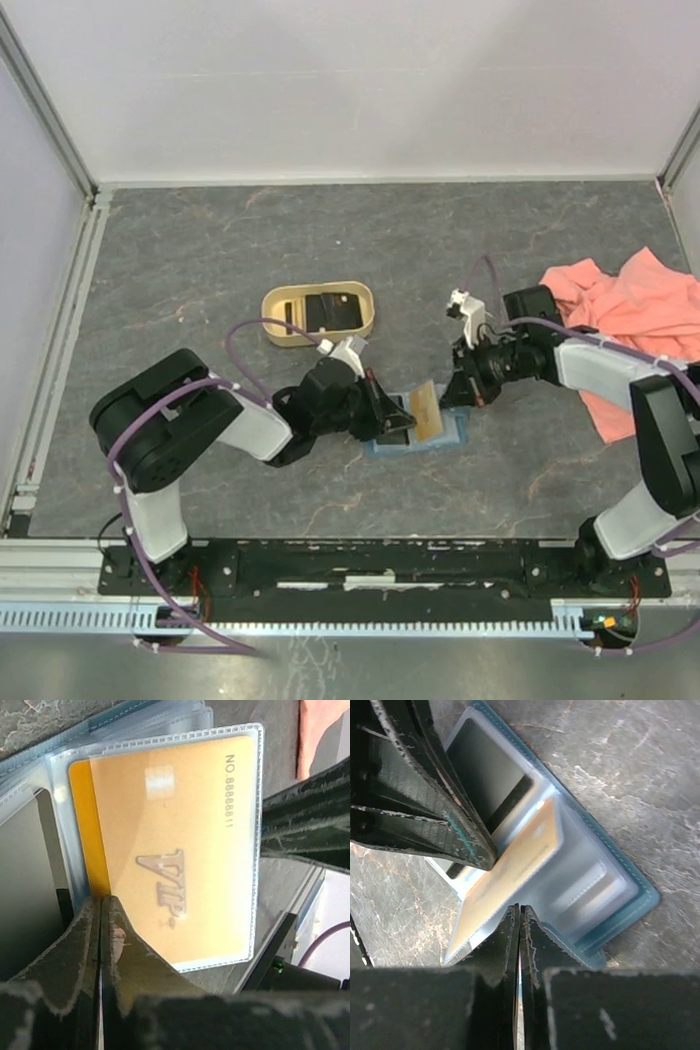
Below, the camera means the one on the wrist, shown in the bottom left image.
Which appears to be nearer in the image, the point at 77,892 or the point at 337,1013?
the point at 337,1013

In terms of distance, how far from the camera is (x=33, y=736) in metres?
0.114

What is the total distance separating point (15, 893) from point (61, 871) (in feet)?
0.076

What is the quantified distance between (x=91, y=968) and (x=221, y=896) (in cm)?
7.6

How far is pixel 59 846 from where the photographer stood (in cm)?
12.3

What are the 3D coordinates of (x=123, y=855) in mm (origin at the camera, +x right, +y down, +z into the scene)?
(-17, -6, 140)

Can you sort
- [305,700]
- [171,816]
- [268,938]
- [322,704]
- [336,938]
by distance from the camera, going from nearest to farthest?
[171,816] → [305,700] → [322,704] → [268,938] → [336,938]

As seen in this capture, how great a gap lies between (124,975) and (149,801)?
0.210ft

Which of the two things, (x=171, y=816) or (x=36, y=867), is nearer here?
(x=36, y=867)

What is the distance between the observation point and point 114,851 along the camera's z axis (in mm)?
138

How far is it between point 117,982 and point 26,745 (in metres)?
0.070

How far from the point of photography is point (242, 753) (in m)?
0.129

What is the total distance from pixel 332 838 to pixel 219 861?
0.047 m

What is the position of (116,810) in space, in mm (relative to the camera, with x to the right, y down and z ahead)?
(-18, -20, 130)

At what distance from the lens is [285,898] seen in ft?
1.565

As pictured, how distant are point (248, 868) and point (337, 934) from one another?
63.3 cm

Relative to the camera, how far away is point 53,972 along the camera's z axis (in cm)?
8.3

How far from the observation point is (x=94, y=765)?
121 mm

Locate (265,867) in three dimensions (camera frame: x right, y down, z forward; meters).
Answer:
(0.072, -0.007, 0.374)

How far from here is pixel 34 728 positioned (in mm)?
113

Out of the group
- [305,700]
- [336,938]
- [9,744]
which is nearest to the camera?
[9,744]

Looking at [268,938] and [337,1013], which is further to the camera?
[268,938]

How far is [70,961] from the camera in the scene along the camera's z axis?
0.089 metres
